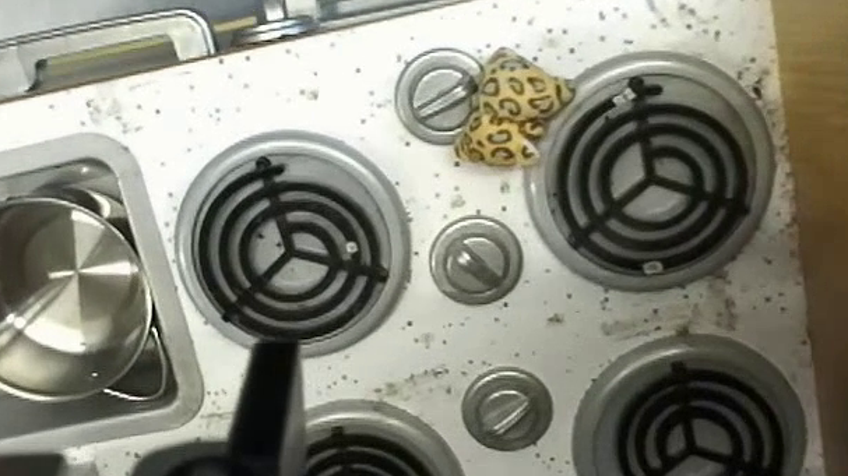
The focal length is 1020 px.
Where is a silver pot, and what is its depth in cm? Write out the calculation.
Location: (46, 305)
Edges: (20, 197), (63, 399)
Apparent size = √((63 − 20)² + (399 − 197)²) = 207 px
Physical size ≈ 12.8 cm
Distance = focal length × physical size / apparent size = 1020 × 12.8 / 207 = 63.1 cm
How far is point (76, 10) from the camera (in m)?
1.102
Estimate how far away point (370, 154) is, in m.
0.564
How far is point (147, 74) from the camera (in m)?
0.562
